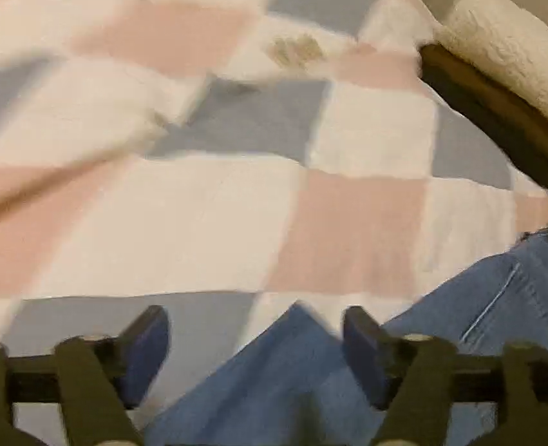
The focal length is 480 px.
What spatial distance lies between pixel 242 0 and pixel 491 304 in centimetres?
40.1

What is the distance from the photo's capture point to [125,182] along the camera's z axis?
1.008 feet

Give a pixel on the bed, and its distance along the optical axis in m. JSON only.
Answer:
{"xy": [88, 201], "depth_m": 0.287}

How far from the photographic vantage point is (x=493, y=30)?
51.6 centimetres

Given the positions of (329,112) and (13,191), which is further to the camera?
(329,112)

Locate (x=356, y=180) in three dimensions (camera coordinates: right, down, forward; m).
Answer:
(0.071, -0.036, 0.404)

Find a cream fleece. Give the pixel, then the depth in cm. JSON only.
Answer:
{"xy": [538, 72], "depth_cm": 49.8}

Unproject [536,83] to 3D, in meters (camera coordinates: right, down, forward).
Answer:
(0.322, -0.165, 0.500)

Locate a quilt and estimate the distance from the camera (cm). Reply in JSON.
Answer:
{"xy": [203, 46], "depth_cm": 43.4}

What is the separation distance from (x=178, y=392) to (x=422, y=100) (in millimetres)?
424

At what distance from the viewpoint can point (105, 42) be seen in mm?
379

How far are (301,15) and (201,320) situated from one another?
15.87 inches

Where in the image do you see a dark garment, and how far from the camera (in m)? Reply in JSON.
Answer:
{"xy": [500, 117], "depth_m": 0.550}

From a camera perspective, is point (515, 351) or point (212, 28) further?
point (212, 28)

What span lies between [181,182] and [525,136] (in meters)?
0.45

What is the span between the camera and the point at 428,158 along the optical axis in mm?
458

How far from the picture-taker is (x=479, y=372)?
0.281ft

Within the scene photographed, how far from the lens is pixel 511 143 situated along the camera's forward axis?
55.0 cm

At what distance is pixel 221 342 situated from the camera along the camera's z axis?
25.4cm

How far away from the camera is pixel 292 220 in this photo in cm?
33.3

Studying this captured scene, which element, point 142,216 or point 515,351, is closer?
point 515,351
